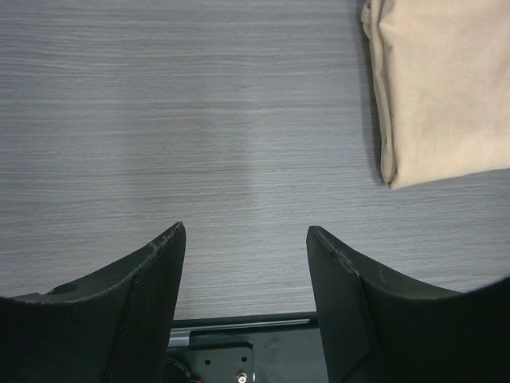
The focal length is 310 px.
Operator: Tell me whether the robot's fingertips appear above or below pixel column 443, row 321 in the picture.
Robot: above
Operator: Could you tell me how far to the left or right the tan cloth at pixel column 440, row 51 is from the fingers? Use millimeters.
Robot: 190 millimeters to the right
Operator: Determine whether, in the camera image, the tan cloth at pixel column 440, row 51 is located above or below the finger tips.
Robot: above
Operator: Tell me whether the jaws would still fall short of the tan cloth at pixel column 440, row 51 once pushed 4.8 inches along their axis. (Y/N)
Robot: Y
